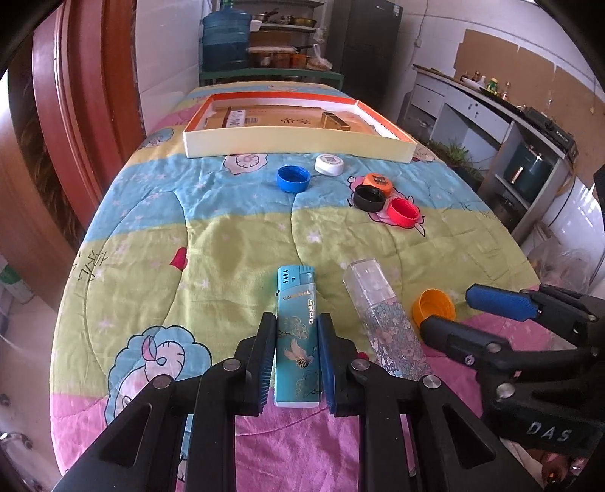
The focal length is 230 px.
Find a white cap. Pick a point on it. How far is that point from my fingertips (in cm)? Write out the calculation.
Where the fingertips would meet: pixel (297, 320), depth ≈ 13.1 cm
White cap: pixel (330, 164), depth ≈ 22.3 cm
Forward = object depth − fingertip depth = 22.3 − 13.1 = 9.2 cm
Right of the fingertips ≈ 3.3 cm
Down from the fingertips ≈ -13.2 cm
Straight-line distance = √(forward² + right² + down²) = √(9.2² + 3.3² + (-13.2)²) = 16.4 cm
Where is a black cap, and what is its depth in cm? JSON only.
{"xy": [368, 199], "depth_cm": 20.4}
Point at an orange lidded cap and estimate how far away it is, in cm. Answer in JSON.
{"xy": [378, 182], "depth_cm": 21.2}
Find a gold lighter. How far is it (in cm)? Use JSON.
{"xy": [336, 121], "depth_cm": 30.2}
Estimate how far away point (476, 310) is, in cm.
14.3
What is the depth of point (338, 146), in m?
0.257
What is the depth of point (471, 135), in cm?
115.1
